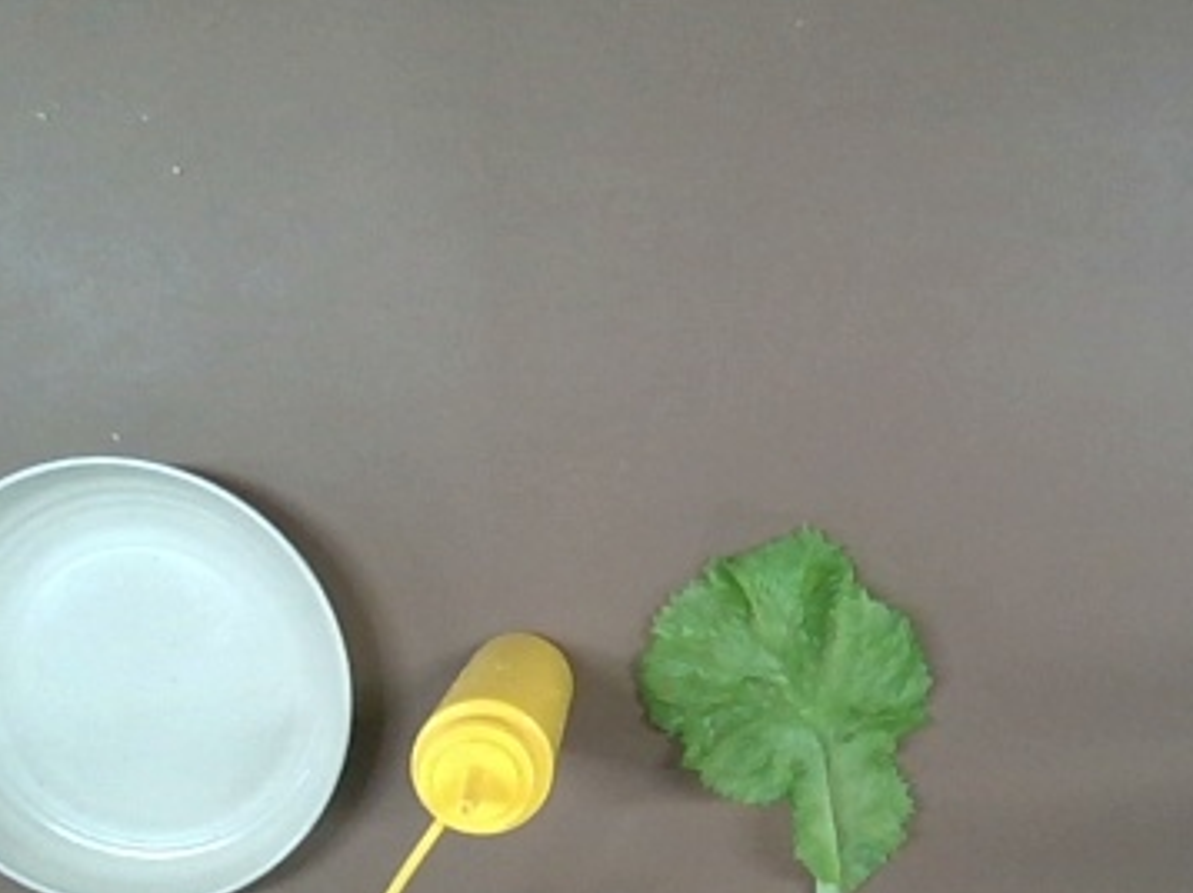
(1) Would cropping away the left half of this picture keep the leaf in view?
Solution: yes
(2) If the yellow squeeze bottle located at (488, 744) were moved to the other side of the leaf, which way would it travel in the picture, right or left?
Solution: right
